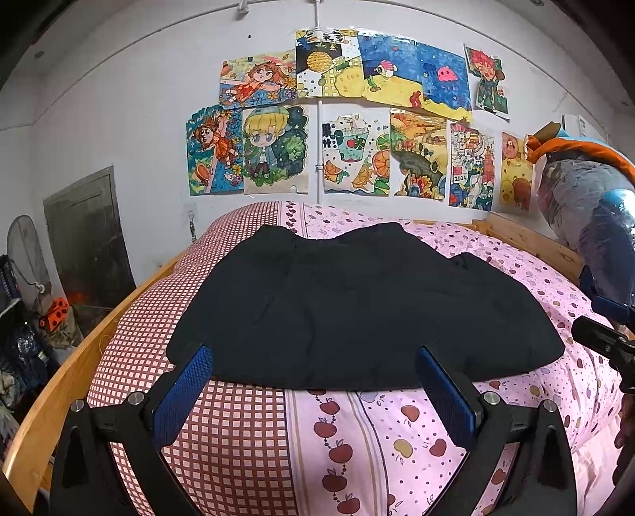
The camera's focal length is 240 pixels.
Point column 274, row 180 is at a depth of 84.3 centimeters.
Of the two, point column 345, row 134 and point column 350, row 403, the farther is point column 345, row 134.
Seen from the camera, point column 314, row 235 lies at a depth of 57.1 centimeters.
